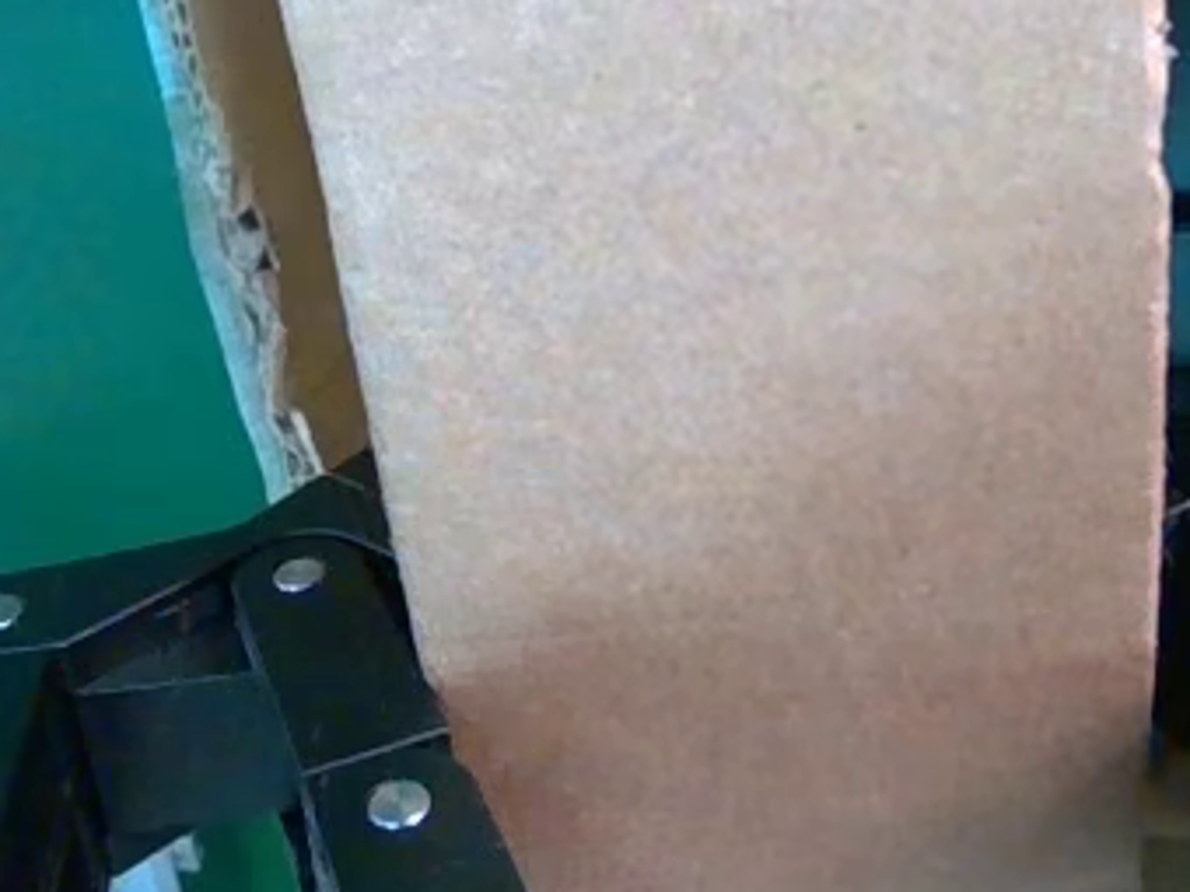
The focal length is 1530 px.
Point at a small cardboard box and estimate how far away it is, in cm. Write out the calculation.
Position in the image: (757, 162)
Edges: (334, 246), (1167, 246)
Size in the image = 1167 - 334 = 833 px
Physical size ≈ 5.6 cm
Distance = focal length × physical size / size in the image = 1530 × 5.6 / 833 = 10.3 cm
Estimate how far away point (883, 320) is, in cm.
10.4
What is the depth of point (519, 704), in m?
0.118
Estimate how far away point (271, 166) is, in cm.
22.0
